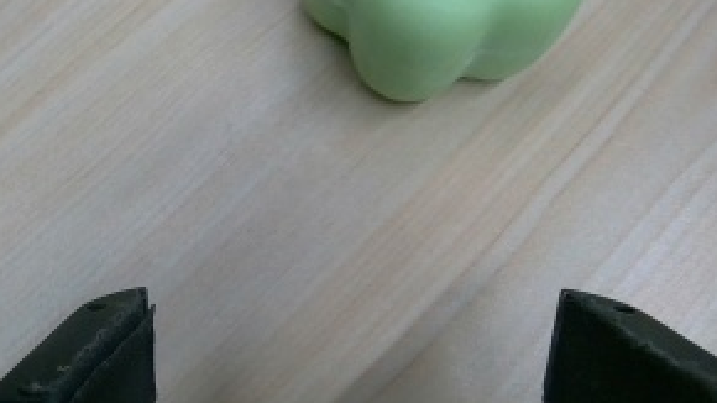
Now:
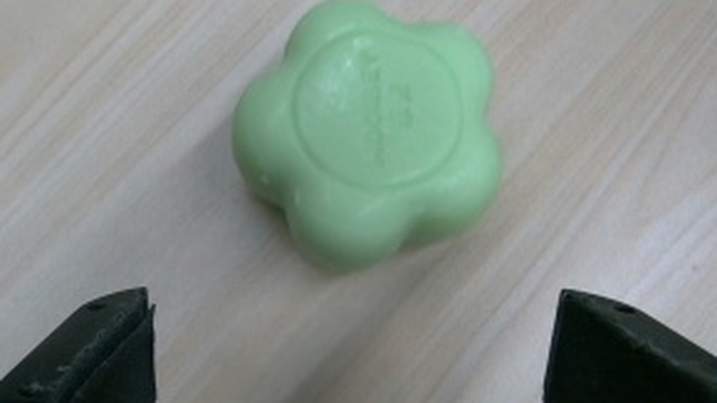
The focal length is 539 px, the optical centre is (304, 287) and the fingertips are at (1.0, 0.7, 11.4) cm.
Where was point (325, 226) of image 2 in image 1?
[402, 5]
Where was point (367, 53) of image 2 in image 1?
out of view
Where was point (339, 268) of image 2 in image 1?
[405, 89]
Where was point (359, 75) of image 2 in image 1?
out of view
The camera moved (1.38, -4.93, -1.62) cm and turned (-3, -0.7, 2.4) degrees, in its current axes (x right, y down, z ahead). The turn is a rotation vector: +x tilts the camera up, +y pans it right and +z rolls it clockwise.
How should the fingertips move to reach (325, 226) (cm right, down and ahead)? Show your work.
In image 1: (402, 5)
Lens distortion: small
Corrected for the turn = (402, 5) rotated by (3, 0.7, -2.4) degrees = (399, -37)
Disparity in y = -37 − 226 = -263 px
Pixels from centre = -37 − 287 = -324 px
Depth = (focal length × move down − pixels from centre × move ahead) ÷ disparity = (539 × (-4.93) − (-324) × (-1.62)) ÷ (-263) = (-2657.27 − 524.88) ÷ (-263) = -3182.15 ÷ (-263) = 12.1 cm
Right of the camera = (x − centre x) × depth ÷ focal length = (325 − 304) × 12.1 ÷ 539 = 0.5 cm
Down from the camera = (y − centre y) × depth ÷ focal length = (226 − 287) × 12.1 ÷ 539 = -1.4 cm
From the fingertips = (right, down, depth) − fingertips = (0.5, -1.4, 12.1) − (1.0, 0.7, 11.4) = (-0.5, -2.1, 0.7) cm
Would the fingertips close on that exact spot? maybe
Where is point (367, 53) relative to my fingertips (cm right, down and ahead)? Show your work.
In image 1: out of view, so can't triangulate
Estimated depth ≈ 12.2 cm
Right of the camera = (x − centre x) × depth ÷ focal length = (367 − 304) × 12.2 ÷ 539 = 1.4 cm
Down from the camera = (y − centre y) × depth ÷ focal length = (53 − 287) × 12.2 ÷ 539 = -5.3 cm
From the fingertips = (right, down, depth) − fingertips = (1.4, -5.3, 12.2) − (1.0, 0.7, 11.4) = (0.4, -6.0, 0.8) cm
Would the fingertips close on that exact spot? no
